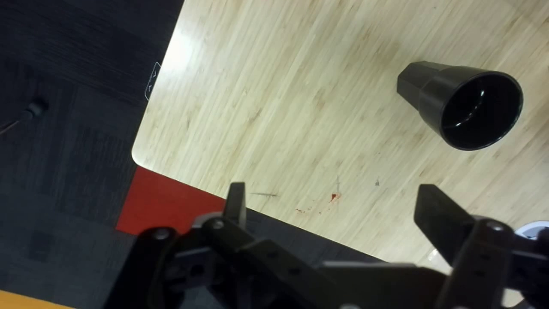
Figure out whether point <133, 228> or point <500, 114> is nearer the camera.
point <500, 114>
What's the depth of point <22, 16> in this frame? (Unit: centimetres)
111.4
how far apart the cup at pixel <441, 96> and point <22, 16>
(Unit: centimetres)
139.9
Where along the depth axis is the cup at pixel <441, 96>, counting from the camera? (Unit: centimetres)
29.8
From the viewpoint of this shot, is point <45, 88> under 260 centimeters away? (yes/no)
yes
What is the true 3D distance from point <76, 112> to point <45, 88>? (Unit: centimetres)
13.4
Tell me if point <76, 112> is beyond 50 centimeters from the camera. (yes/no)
yes
